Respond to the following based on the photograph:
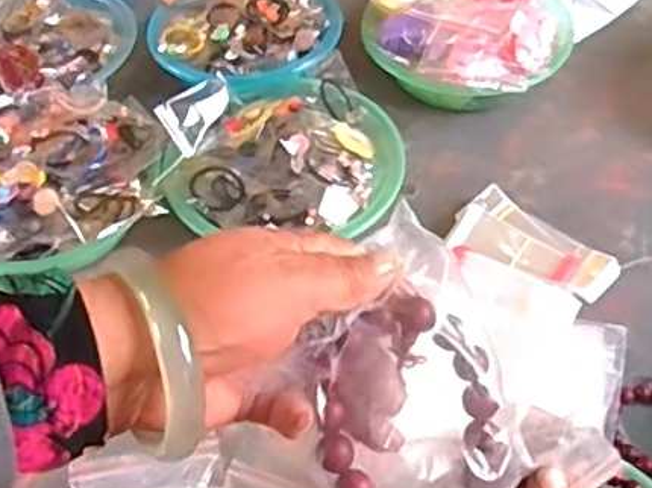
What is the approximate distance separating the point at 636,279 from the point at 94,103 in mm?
579

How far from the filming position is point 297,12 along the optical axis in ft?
3.122

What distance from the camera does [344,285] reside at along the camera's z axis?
320mm

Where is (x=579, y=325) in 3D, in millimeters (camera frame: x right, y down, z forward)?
(230, 73, 773)

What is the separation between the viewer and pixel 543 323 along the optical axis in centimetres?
77.5

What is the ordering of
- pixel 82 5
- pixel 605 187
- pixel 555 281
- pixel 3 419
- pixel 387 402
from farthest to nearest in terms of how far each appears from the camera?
pixel 82 5
pixel 605 187
pixel 555 281
pixel 387 402
pixel 3 419

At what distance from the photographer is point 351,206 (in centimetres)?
83.5

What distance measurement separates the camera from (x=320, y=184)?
2.781 ft

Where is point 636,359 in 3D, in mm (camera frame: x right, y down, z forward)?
(279, 103, 771)

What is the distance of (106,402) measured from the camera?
0.284 meters

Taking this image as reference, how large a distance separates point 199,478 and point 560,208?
454 millimetres

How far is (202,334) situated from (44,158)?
0.589 m

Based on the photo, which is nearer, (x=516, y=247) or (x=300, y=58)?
(x=516, y=247)

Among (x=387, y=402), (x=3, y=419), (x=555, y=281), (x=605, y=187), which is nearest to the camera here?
(x=3, y=419)

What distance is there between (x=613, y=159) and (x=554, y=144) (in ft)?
0.215

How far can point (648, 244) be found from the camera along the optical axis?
0.855m

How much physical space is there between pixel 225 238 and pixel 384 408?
88 millimetres

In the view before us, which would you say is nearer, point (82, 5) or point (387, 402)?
point (387, 402)

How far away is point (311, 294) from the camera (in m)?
0.308

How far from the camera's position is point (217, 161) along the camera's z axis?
861 mm

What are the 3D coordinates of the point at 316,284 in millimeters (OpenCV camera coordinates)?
(-4, 14, 310)

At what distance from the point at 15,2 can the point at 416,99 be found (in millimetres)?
512

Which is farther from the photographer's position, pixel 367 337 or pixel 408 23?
pixel 408 23
